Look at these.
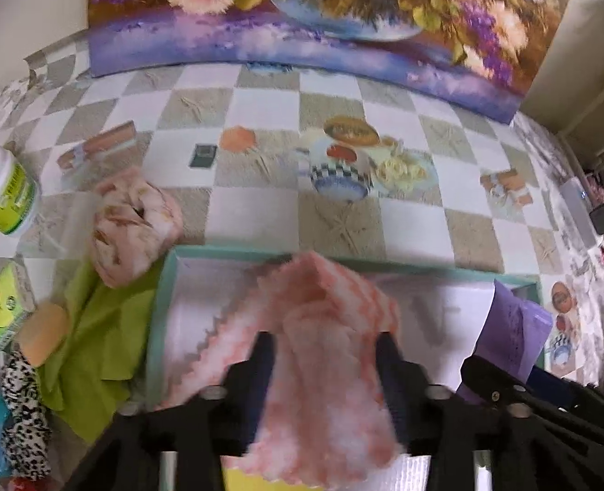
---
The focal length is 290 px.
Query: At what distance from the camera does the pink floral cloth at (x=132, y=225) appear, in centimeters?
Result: about 15.0 centimetres
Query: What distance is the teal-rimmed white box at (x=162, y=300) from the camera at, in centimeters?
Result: about 14.6 centimetres
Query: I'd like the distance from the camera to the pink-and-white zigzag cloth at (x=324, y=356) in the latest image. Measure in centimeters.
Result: about 13.5 centimetres
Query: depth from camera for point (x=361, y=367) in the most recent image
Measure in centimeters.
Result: about 12.6 centimetres
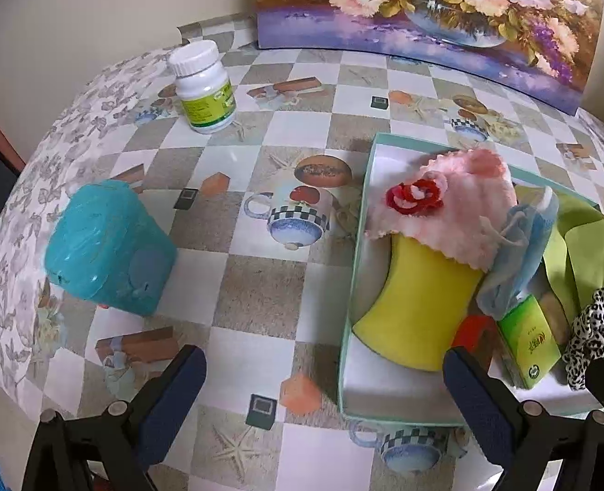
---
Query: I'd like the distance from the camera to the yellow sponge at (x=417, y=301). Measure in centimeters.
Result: about 16.8 centimetres
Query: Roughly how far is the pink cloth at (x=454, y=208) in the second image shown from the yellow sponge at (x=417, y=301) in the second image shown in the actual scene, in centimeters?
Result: about 9.4 centimetres
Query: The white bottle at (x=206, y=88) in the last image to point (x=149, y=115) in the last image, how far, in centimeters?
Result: about 16.1 centimetres
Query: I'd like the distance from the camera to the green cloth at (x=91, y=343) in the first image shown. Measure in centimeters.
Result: about 14.3 centimetres
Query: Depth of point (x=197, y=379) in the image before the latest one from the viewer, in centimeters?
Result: about 14.3 centimetres
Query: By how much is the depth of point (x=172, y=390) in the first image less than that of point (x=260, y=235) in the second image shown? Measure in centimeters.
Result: 10.0 centimetres
